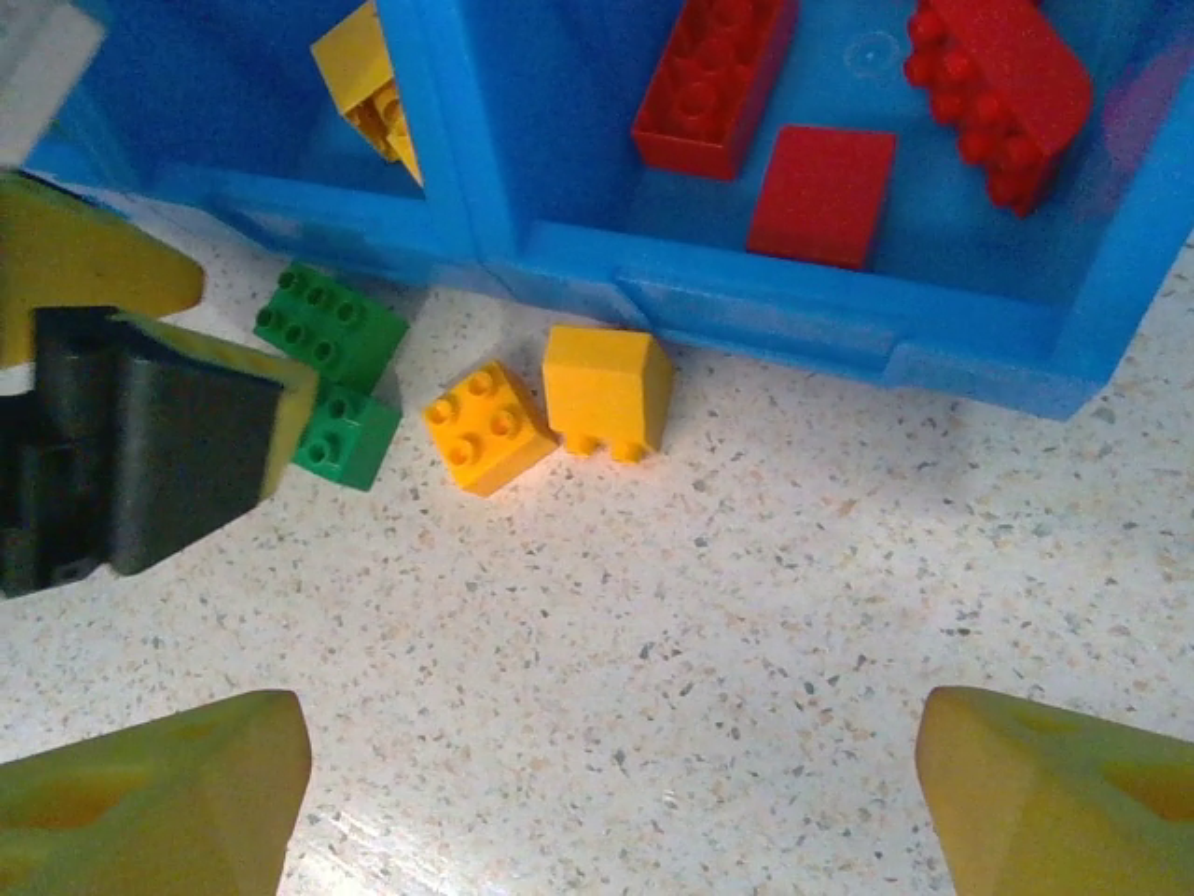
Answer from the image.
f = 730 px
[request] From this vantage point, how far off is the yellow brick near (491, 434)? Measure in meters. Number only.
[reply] 0.227
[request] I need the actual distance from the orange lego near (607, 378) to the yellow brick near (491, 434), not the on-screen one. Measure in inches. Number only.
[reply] 1.7
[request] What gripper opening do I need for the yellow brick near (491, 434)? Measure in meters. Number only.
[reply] 0.032
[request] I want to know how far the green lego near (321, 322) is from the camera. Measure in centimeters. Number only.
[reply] 26.4
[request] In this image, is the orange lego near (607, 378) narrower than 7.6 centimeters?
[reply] Yes.
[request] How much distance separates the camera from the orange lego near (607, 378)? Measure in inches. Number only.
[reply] 8.3
